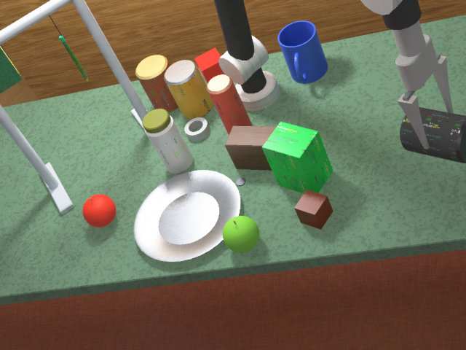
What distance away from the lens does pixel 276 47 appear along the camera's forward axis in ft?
6.993

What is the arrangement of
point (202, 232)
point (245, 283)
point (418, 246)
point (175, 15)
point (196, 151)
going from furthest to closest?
1. point (245, 283)
2. point (175, 15)
3. point (196, 151)
4. point (202, 232)
5. point (418, 246)

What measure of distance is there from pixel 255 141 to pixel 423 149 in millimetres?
356

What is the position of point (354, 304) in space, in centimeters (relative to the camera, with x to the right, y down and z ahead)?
(33.8, 35.8, 235.0)

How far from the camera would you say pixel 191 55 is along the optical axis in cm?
217.7

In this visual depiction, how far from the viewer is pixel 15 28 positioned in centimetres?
154.8

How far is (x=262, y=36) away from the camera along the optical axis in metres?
2.110

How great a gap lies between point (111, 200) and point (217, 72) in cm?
38.0

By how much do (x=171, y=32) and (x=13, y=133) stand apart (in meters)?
0.599

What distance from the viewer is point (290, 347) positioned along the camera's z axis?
7.641 ft

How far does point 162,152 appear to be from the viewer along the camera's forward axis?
166.9cm

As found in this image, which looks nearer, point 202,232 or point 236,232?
point 236,232

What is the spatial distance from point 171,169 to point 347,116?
367mm

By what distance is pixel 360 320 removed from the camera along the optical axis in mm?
2312

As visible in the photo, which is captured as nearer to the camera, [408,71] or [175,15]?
[408,71]

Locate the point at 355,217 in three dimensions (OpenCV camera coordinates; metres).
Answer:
(0.217, 0.075, 1.500)

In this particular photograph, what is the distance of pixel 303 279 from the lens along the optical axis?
2460 mm

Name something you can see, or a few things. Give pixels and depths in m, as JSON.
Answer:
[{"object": "can", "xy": [228, 102], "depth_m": 1.653}]
